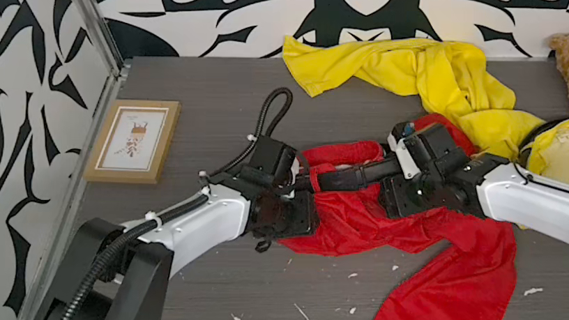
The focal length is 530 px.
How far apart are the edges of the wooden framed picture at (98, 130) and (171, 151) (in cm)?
15.9
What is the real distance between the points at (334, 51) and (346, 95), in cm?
12.3
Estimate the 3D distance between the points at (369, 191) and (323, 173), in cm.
8.7
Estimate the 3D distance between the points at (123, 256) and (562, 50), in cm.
99.9
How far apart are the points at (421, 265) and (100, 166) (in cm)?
64.1
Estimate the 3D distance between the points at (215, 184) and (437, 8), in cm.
69.0
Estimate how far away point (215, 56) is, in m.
1.242
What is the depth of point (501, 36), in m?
1.222
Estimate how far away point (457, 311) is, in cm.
86.1
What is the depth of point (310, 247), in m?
0.919
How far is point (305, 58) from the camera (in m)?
1.214
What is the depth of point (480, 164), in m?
0.697
